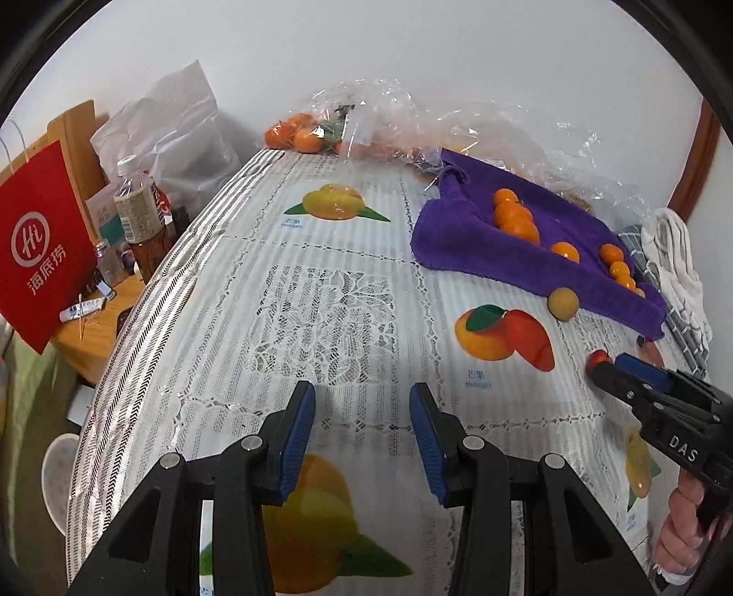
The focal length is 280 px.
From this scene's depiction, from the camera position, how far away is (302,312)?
0.507 ft

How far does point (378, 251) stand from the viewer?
20.1 cm

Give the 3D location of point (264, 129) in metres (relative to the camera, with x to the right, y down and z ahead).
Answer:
(-0.176, -0.339, 0.399)

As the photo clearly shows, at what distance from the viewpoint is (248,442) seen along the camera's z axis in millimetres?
74

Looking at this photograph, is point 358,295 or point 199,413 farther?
point 358,295

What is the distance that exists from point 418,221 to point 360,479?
16.8cm

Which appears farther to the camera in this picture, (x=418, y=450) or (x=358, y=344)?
(x=358, y=344)

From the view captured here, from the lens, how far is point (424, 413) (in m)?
0.09

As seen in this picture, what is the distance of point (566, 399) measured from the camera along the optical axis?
14.5cm

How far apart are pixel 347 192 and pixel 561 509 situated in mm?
274

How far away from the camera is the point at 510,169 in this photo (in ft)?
1.10

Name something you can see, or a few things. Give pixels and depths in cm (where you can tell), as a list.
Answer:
- red fruit (598, 358): 15.4 cm
- cloth (504, 247): 18.7 cm
- red paper bag (41, 247)

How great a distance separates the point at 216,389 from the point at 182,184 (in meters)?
0.36

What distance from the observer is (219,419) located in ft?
0.35

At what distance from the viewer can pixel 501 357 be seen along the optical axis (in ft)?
0.52

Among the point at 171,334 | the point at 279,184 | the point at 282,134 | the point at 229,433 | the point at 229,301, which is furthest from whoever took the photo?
the point at 282,134

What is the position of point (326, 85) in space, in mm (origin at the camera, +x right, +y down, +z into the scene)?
(-58, -380, 339)
